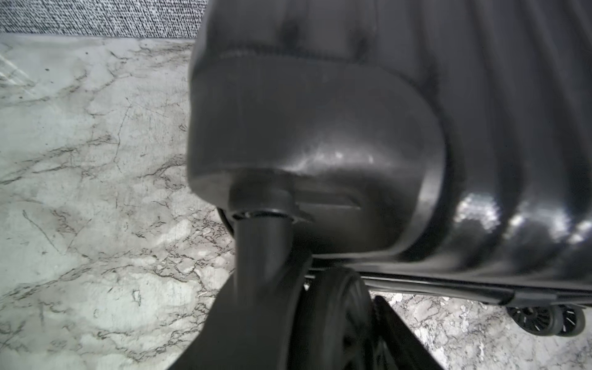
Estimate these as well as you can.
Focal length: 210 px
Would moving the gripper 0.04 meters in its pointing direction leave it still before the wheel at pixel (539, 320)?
yes
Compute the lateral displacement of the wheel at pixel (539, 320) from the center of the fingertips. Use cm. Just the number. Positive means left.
-27.9
